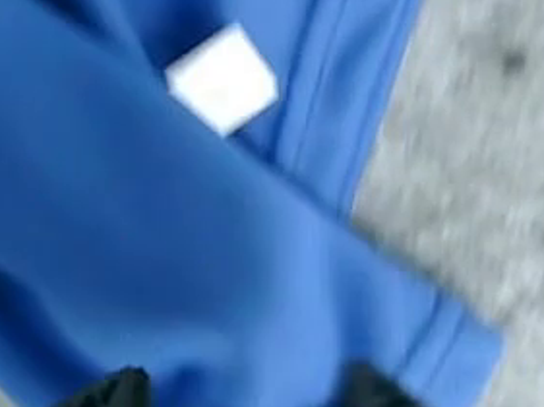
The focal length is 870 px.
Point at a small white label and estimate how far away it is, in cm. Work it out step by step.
Location: (221, 80)
Edge pixels: (189, 108), (262, 56)
Span in the image = √((262 - 189)² + (108 - 56)²) = 90 px
Real span ≈ 1.9 cm
Distance from the camera = focal length · real span / span in the image = 870 · 1.9 / 90 = 18.4 cm
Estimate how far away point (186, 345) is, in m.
0.182
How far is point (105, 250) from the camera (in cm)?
18.4
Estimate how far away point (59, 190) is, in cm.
18.5
